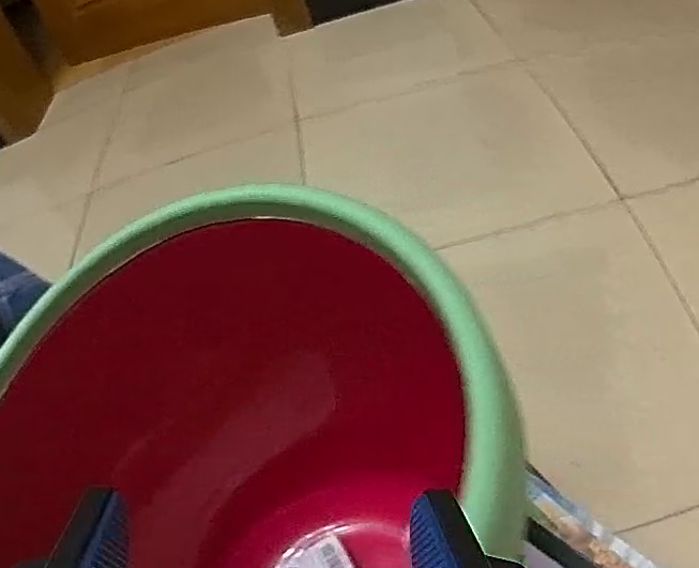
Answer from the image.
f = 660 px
[request] From the camera, how far is the spot at pixel column 364, row 219? [millimeters]
[reply] 238 millimeters
[request] Is the spot at pixel column 91, row 89 nearer the camera than the spot at pixel column 323, row 250 is?
[reply] no
[request] distance from camera to the spot at pixel column 255, row 123? [millimeters]
[reply] 1426 millimeters
[request] Estimate how far from the lens the spot at pixel column 349, row 246 is. [millimeters]
[reply] 253 millimeters
[request] In this image, is the spot at pixel column 456, row 183 over 800 millimeters away from the camera?
[reply] yes
